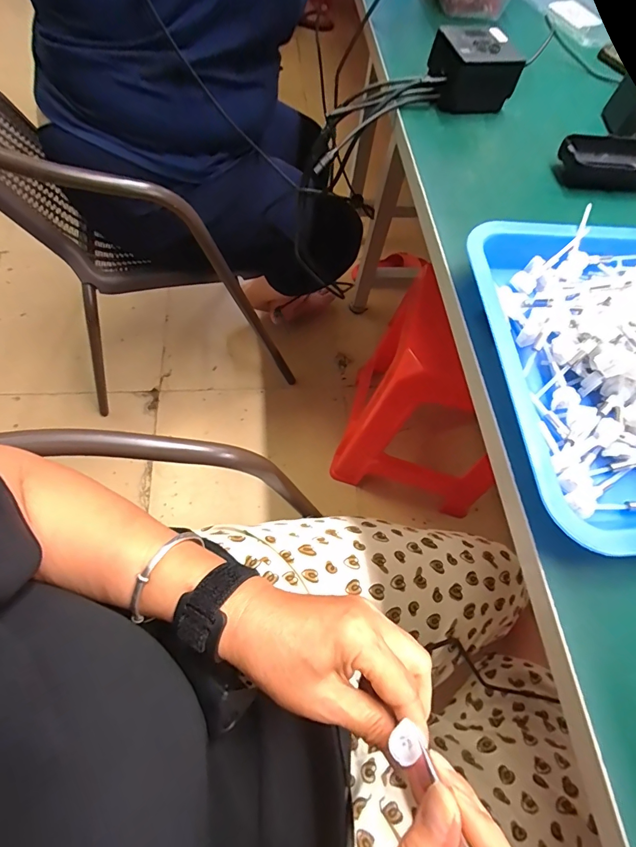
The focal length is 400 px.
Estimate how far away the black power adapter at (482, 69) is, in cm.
44.4
